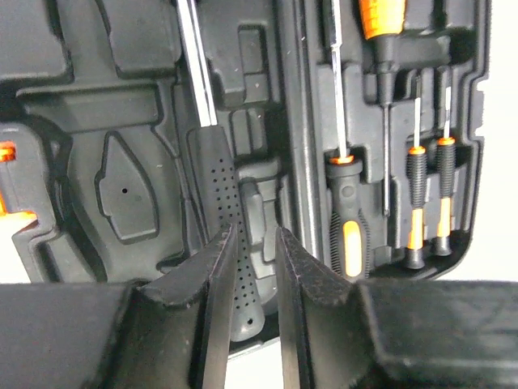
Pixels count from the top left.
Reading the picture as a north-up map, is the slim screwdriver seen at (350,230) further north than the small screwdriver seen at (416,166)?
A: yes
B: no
B

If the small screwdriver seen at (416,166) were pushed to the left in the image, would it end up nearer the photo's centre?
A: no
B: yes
B

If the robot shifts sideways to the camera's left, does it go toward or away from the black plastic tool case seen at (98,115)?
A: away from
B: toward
B

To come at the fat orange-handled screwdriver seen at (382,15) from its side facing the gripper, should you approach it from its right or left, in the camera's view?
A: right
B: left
B

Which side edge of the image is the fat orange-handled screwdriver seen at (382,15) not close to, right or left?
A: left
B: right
A

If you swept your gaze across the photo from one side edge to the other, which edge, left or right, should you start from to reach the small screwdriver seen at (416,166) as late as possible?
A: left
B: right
A

